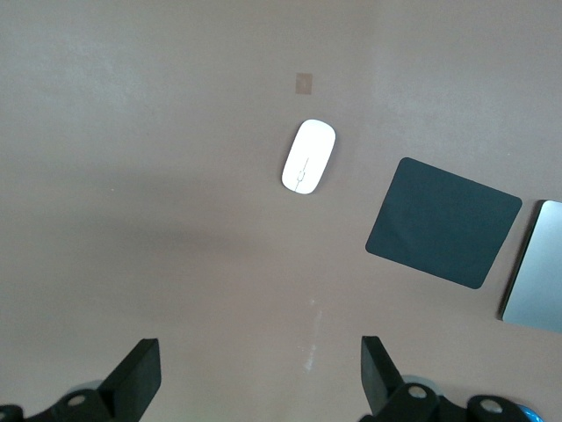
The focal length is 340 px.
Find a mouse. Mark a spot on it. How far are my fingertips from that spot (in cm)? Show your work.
Where the fingertips would meet: at (262, 343), depth ≈ 16.4 cm
Mouse: at (313, 144), depth ≈ 51.6 cm
Ahead = object depth - fingertip depth = 51.6 - 16.4 = 35.2 cm
Right of the fingertips ≈ 5.5 cm
Down from the fingertips ≈ -16.8 cm
Straight-line distance = √(ahead² + right² + down²) = √(35.2² + 5.5² + (-16.8)²) = 39.4 cm
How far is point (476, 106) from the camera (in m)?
0.504
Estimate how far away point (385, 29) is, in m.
0.489
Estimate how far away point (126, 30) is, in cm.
50.2
